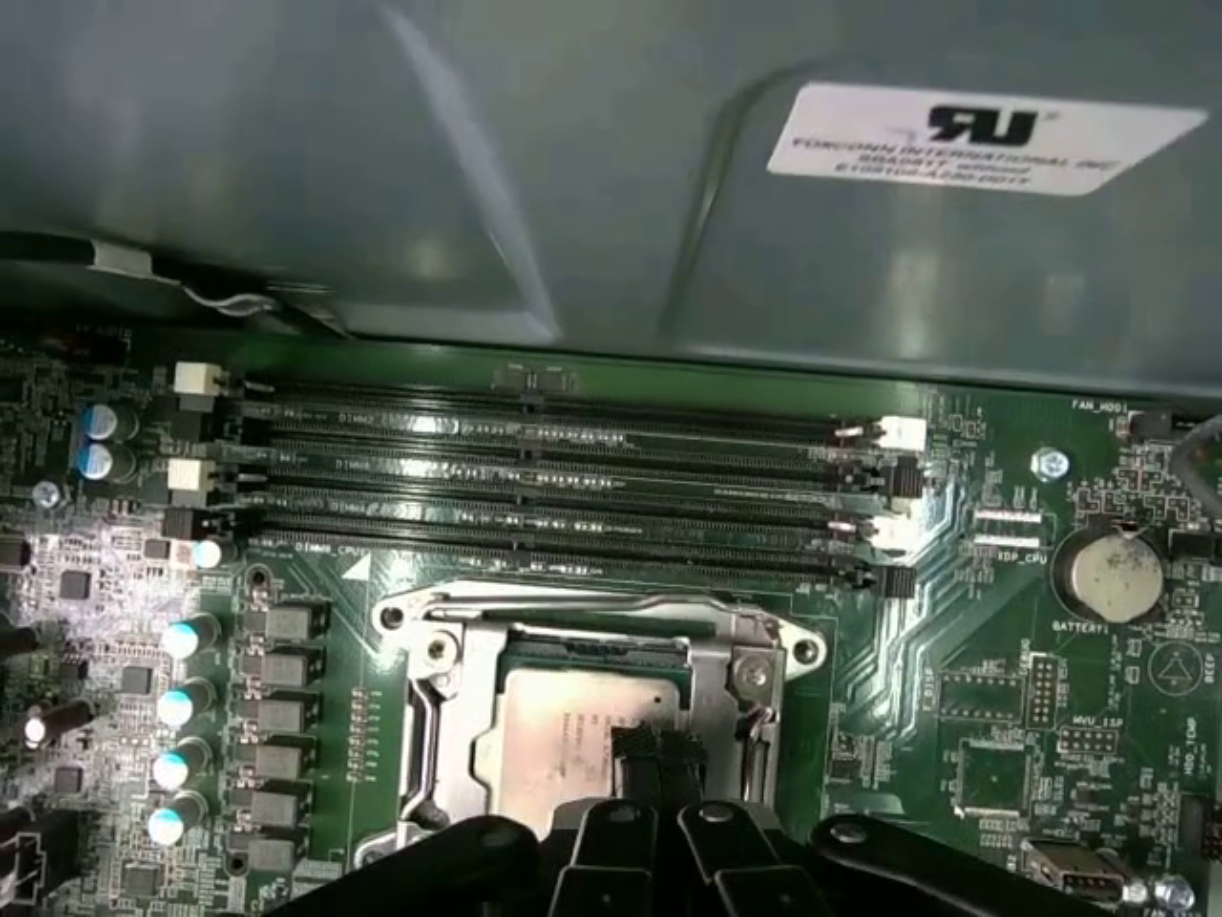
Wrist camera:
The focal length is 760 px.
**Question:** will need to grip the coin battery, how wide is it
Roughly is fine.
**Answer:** 0.02 metres.

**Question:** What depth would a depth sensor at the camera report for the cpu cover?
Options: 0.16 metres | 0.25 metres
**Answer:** 0.16 metres

